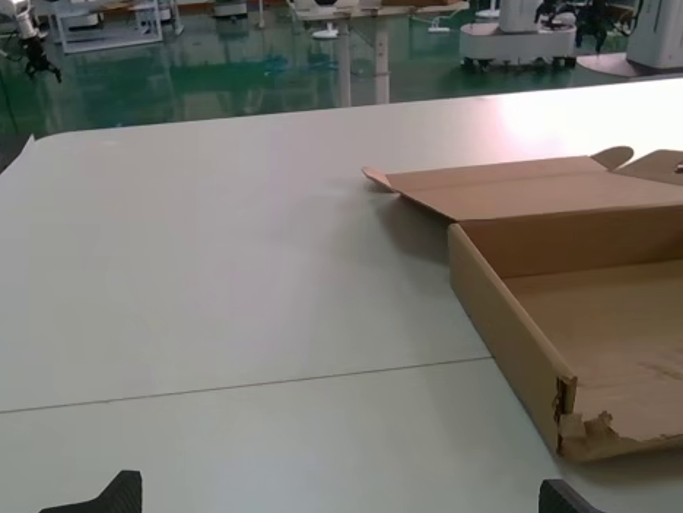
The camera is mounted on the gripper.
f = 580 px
Using depth, how far is the spot at pixel [330, 300] from the spot at pixel [44, 474]? (Unit: centimetres) -> 22.8 centimeters.
Judge whether the spot at pixel [330, 300] lies more than 36 centimeters away from the camera. Answer yes or no. -> Yes.
how far away is the spot at pixel [91, 148] from the camera in this shot
(Unit: centimetres) -> 77.7 centimeters.
Compute the depth of the spot at pixel [677, 205] in camera coordinates. (Unit: centimetres) -> 44.1 centimeters.
Length of the straight line joining the spot at pixel [241, 396] and the spot at pixel [224, 497]? (Unit: centimetres) -> 7.6 centimeters.
distance from the spot at pixel [91, 148] to the spot at pixel [13, 122]? (Unit: centimetres) -> 291.4 centimeters.
i need the depth for the spot at pixel [44, 474]
(Unit: centimetres) -> 29.8 centimeters.
Which one is farther, camera-wise: the spot at pixel [224, 497] or the spot at pixel [13, 122]? -> The spot at pixel [13, 122].
